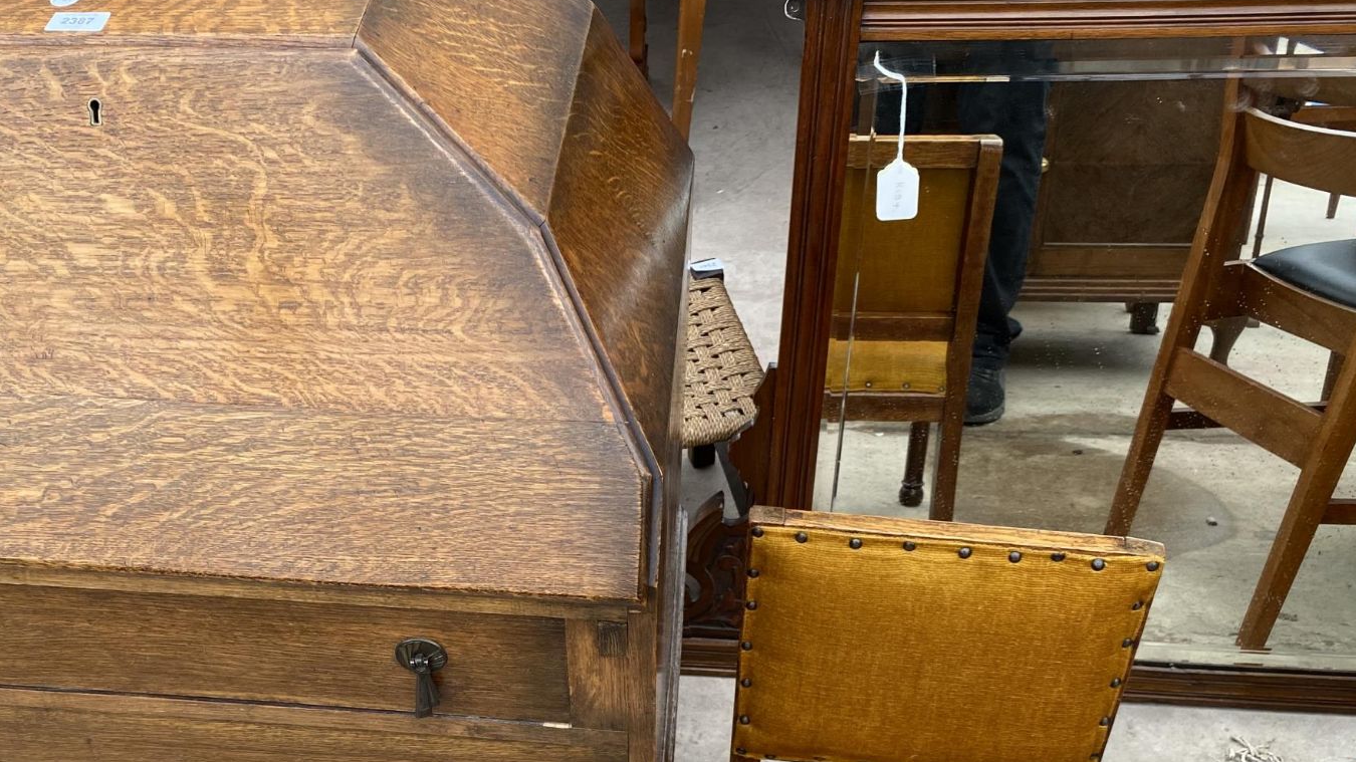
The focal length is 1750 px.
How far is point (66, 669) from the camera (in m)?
1.414
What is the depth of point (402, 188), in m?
1.217
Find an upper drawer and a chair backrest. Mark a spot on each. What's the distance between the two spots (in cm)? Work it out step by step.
Upper drawer: pixel (165, 646), depth ≈ 136.9 cm
Chair backrest: pixel (936, 648), depth ≈ 141.2 cm
Gap across the image ≈ 61.5 cm
Depth gap = 141.2 - 136.9 = 4.3 cm
Distance = sqrt(gap across the image^2 + depth gap^2) = sqrt(61.5^2 + 4.3^2) = 61.7 cm
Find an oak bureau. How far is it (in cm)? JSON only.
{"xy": [196, 418], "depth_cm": 124.3}
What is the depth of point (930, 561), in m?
1.366
